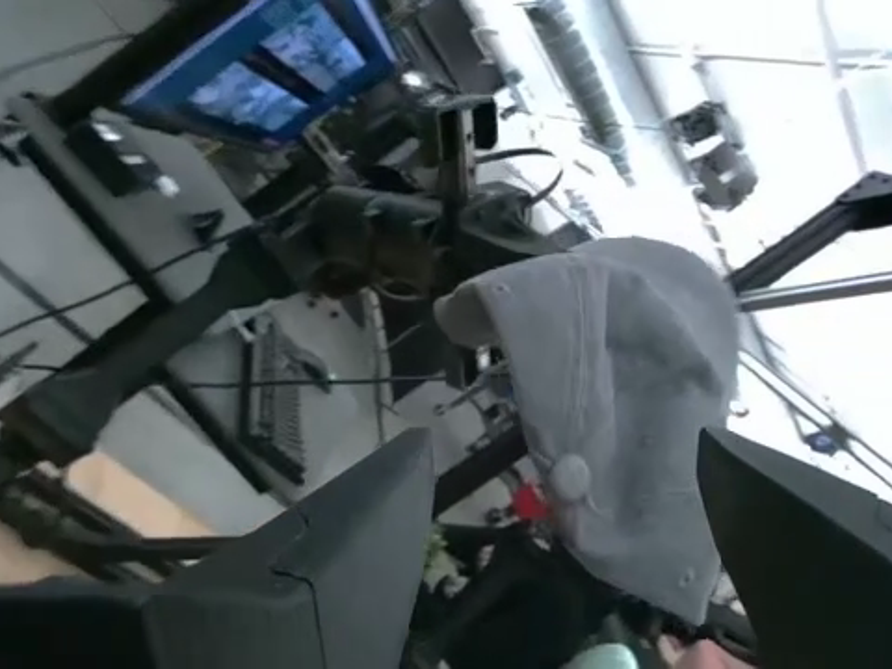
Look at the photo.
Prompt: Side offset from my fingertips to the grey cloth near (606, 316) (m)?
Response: Right: 0.031 metres

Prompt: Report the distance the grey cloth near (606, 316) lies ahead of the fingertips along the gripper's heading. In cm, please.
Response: 13.6 centimetres

